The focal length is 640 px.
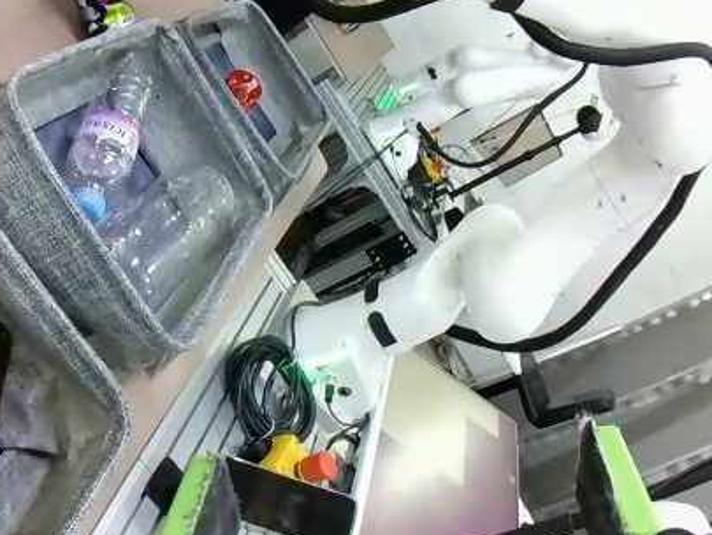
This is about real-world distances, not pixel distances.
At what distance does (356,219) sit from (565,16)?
200.2 cm

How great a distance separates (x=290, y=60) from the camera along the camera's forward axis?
911 millimetres

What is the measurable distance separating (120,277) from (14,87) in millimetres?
136

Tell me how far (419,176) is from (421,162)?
0.060 m

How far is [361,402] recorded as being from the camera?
0.991m

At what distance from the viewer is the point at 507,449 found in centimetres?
127.1

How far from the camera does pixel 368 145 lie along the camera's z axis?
77.81 inches

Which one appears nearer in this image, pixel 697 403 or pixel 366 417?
pixel 366 417

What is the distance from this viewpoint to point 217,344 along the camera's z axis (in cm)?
83.6

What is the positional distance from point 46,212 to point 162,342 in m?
0.112

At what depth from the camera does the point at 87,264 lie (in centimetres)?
36.9

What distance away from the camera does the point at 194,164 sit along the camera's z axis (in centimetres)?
63.2

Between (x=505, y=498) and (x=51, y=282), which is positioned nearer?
(x=51, y=282)

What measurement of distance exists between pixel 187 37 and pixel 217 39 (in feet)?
0.761

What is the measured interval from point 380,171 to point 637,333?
2133 mm

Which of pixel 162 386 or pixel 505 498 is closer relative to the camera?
pixel 162 386

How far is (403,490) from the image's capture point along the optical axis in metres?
0.966

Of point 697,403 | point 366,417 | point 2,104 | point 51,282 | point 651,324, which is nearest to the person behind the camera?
point 2,104

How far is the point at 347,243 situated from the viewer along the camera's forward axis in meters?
2.405

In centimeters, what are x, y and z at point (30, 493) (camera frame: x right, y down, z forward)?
(-19.7, 13.9, 33.8)

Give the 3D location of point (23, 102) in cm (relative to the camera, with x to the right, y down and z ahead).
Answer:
(-25.0, -12.8, 42.8)

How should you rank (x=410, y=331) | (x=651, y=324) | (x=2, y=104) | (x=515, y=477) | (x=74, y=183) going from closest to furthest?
1. (x=2, y=104)
2. (x=74, y=183)
3. (x=410, y=331)
4. (x=515, y=477)
5. (x=651, y=324)

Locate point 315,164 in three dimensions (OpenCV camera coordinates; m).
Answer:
(-0.065, -0.170, 1.044)
